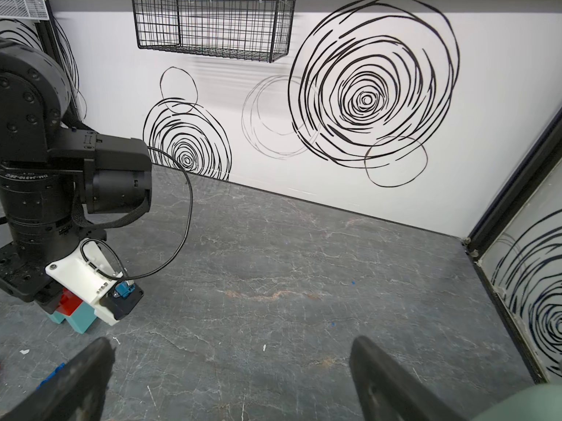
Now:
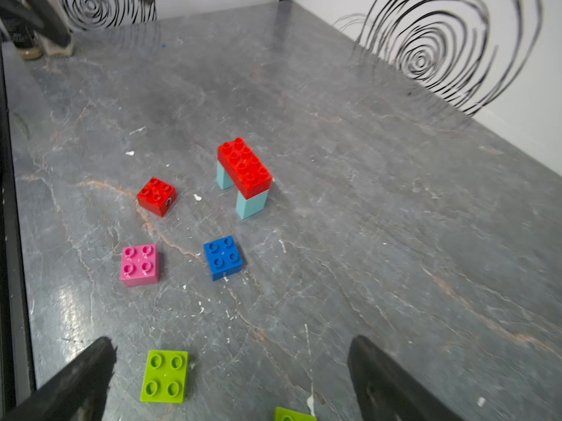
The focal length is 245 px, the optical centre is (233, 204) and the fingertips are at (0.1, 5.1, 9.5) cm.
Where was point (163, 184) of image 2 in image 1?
out of view
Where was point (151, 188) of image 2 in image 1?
out of view
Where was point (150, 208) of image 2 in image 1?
out of view
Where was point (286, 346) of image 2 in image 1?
[135, 414]
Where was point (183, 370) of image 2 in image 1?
out of view
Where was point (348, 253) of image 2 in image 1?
[168, 312]
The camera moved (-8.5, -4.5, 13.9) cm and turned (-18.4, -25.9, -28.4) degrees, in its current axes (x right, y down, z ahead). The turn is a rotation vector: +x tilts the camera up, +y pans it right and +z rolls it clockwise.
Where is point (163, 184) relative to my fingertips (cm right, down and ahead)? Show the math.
In image 1: out of view, so can't triangulate
Depth by eye ~ 28.4 cm
Right of the camera = (x - centre x) * depth / focal length = (163 - 233) * 28.4 / 245 = -8.1 cm
Down from the camera = (y - centre y) * depth / focal length = (184 - 204) * 28.4 / 245 = -2.3 cm
From the fingertips = (right, down, depth) - fingertips = (-8.1, -2.3, 28.4) - (0.1, 5.1, 9.5) = (-8.2, -7.4, 18.9) cm
Would the fingertips close on that exact spot? no
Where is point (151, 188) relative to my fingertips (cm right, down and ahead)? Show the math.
In image 1: out of view, so can't triangulate
Depth by eye ~ 28.4 cm
Right of the camera ~ -9.5 cm
Down from the camera ~ -1.7 cm
From the fingertips = (right, down, depth) - fingertips = (-9.5, -1.7, 28.4) - (0.1, 5.1, 9.5) = (-9.6, -6.8, 18.9) cm
Would the fingertips close on that exact spot? no
